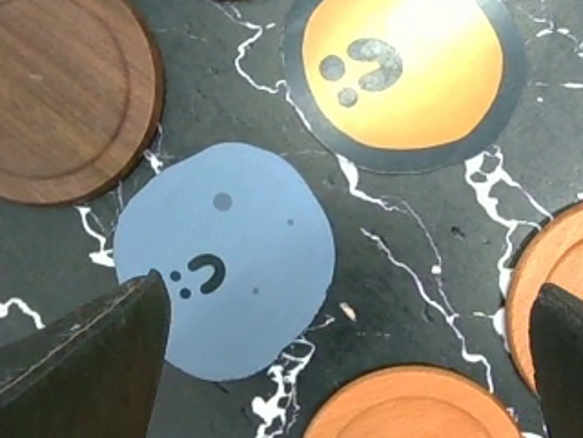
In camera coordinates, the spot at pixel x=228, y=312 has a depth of 27.5 centimeters.
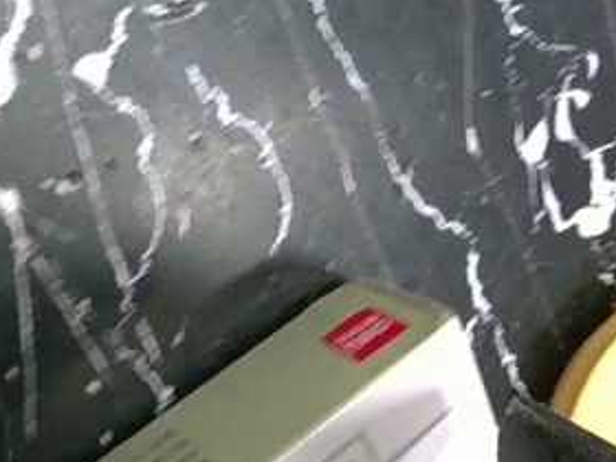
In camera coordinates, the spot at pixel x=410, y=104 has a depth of 18.4 centimeters.
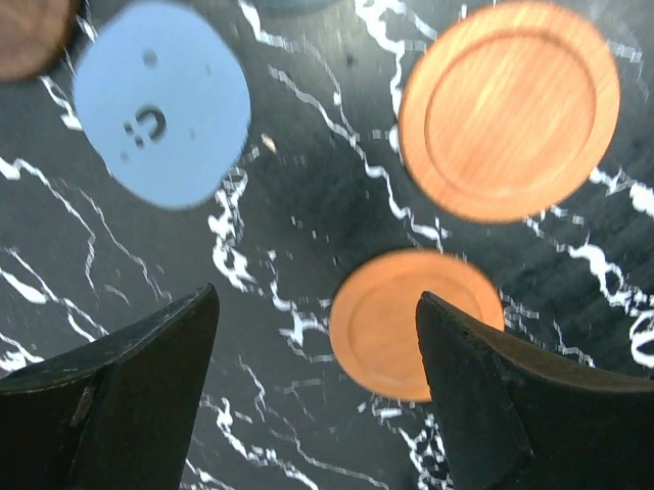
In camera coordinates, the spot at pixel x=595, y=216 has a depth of 18.6 centimeters.
